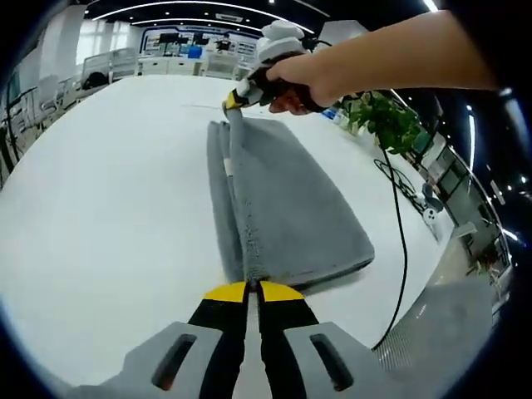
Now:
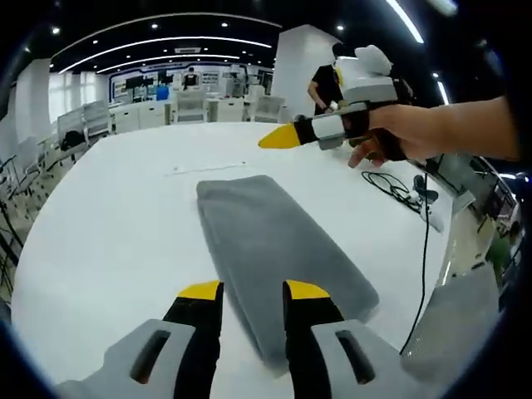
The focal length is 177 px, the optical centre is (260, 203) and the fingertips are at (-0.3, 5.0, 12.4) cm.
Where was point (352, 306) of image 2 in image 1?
[345, 252]
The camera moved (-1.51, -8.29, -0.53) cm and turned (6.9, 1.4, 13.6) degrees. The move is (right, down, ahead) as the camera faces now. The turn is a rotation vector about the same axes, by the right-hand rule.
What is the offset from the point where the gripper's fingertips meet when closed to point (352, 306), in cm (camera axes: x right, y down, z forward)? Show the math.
Match in image 1: (345, 252)
Lens distortion: too large to triangulate
Depth by eye ~ 18.2 cm
Right of the camera ~ 12.2 cm
Down from the camera ~ 13.6 cm
From the fingertips = (right, down, depth) - fingertips = (12.2, 13.6, 18.2) - (-0.3, 5.0, 12.4) = (12.5, 8.6, 5.8) cm
Would closing now pinch that exact spot? no
